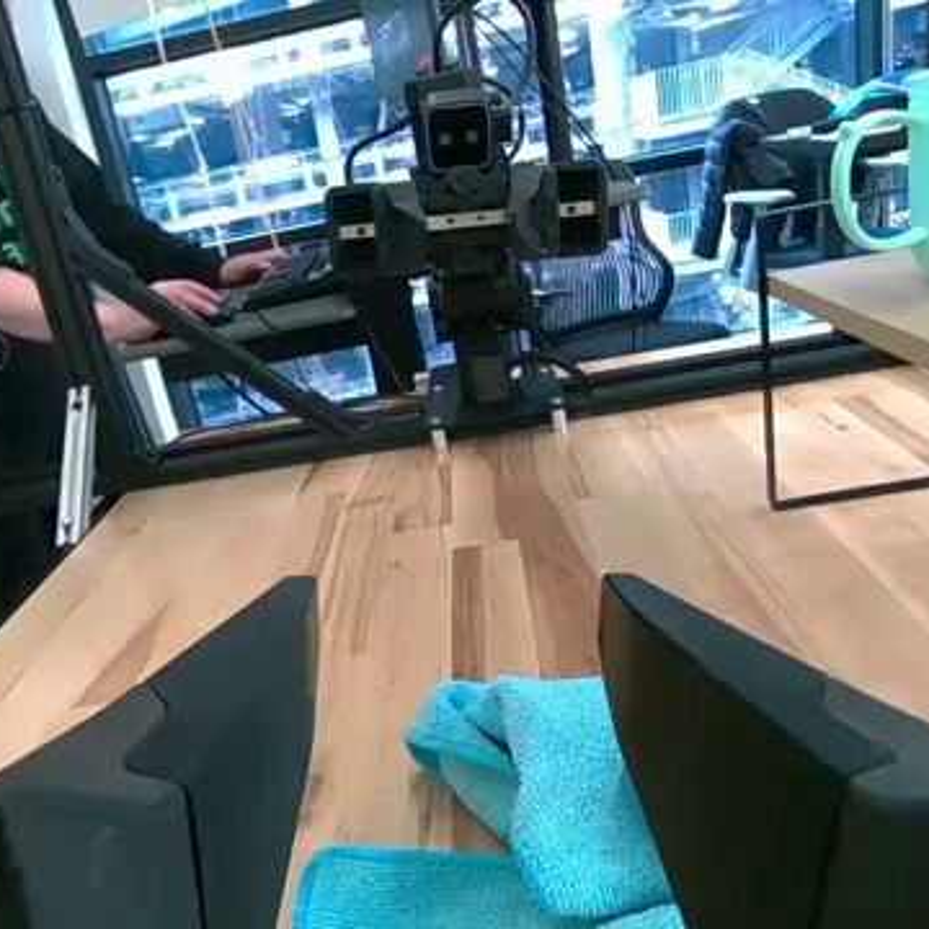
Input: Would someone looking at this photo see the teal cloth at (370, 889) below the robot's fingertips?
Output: yes
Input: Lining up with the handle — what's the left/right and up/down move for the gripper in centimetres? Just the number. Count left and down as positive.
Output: (-20.4, -7.1)
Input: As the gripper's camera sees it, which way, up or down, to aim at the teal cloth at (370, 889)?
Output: down
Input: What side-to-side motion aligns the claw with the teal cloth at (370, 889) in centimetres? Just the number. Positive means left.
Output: 1.7
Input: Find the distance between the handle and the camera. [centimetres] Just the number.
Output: 35.2
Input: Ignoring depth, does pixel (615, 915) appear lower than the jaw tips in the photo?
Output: yes
